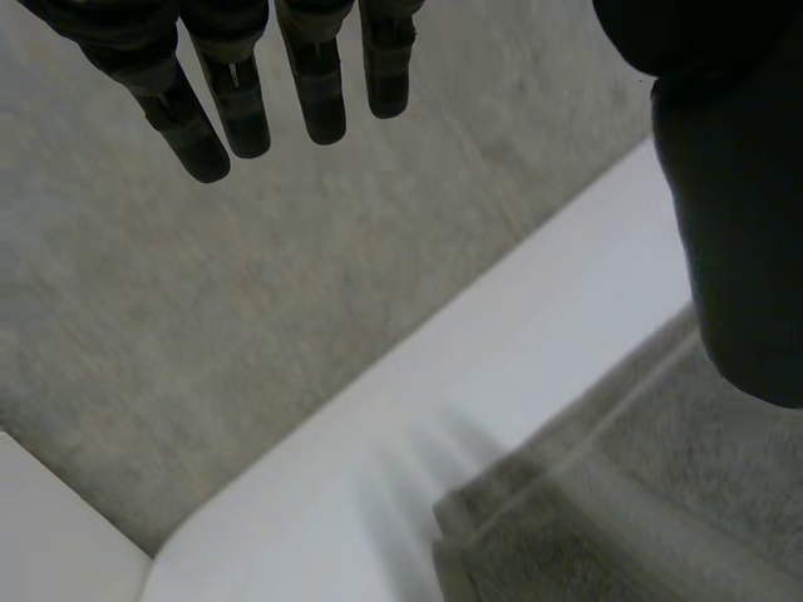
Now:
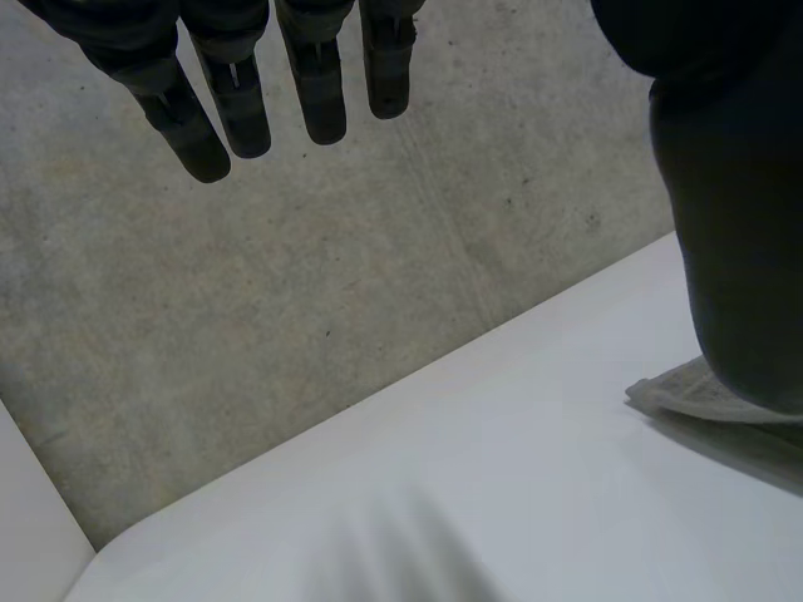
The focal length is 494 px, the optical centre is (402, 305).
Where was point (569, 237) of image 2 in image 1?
[593, 118]
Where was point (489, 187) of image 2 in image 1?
[497, 73]
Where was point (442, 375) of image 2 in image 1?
[486, 302]
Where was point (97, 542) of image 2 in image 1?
[150, 548]
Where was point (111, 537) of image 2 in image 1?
[162, 539]
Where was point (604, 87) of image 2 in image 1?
out of view
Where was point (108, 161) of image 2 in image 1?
[39, 122]
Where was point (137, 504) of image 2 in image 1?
[182, 501]
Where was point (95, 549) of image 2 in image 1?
[151, 556]
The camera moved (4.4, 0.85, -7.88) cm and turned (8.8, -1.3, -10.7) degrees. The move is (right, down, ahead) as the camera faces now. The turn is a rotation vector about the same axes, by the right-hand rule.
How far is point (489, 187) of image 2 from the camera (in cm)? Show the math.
Same point in image 1: (497, 73)
Lens distortion: small
With the camera's turn undone = (497, 73) rotated by (-8.8, 1.3, 10.7) degrees = (536, 180)
Parallax in x = 536 - 489 = 47 px
Pixels from centre = 536 - 402 = 134 px
Depth = (focal length × move right - pixels from centre × move ahead) / parallax = (494 × 4.4 - 134 × (-7.88)) / 47 = (2173.6 - (-1055.92)) / 47 = 3229.52 / 47 = 68.7 cm
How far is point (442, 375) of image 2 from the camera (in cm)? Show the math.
Same point in image 1: (486, 302)
Lens distortion: small
With the camera's turn undone = (486, 302) rotated by (-8.8, 1.3, 10.7) degrees = (491, 395)
Parallax in x = 491 - 442 = 49 px
Pixels from centre = 491 - 402 = 89 px
Depth = (focal length × move right - pixels from centre × move ahead) / parallax = (494 × 4.4 - 89 × (-7.88)) / 49 = (2173.6 - (-701.32)) / 49 = 2874.92 / 49 = 58.7 cm
